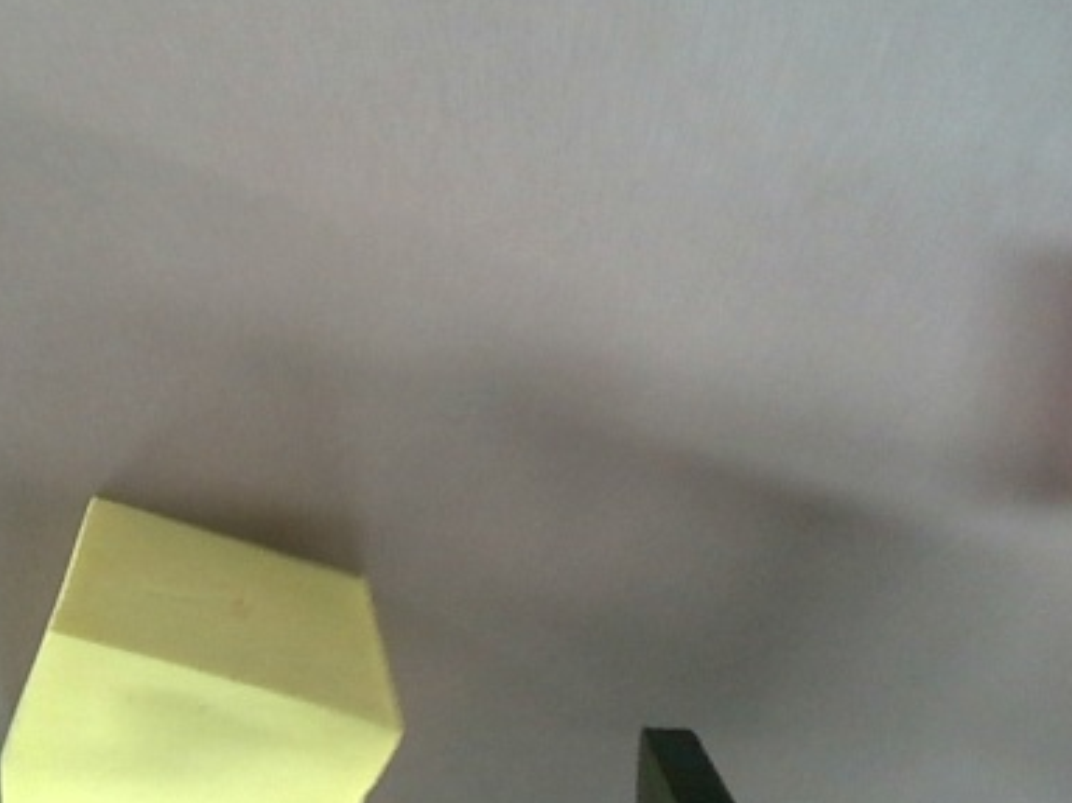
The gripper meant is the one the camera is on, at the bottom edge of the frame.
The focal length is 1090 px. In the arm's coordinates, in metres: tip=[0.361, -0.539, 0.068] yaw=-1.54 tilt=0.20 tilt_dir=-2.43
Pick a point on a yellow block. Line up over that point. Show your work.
Yellow block: pixel (205, 726)
Where the gripper would land: (312, 739)
Error right in the image ≈ -0.017 m
Error up in the image ≈ 0.004 m
Image right, in the arm's axes = (cos(yaw), sin(yaw)) = (cos(-1.54), sin(-1.54)) = (0.031, -1.000)
Image up, in the arm's axes = (-sin(yaw), cos(yaw)) = (1.000, 0.031)
Move = error right × image right + error up × image up = -0.017 × (0.031, -1.000) + 0.004 × (1.000, 0.031) = (0.003, 0.017) m
Target = tip + move = (0.361, -0.539) + (0.003, 0.017) = (0.364, -0.522) m
Distance to move = √(0.003² + 0.017²) = 0.017 m
Lined up already (within 0.02 m)? 0.017 < 0.02, so yes
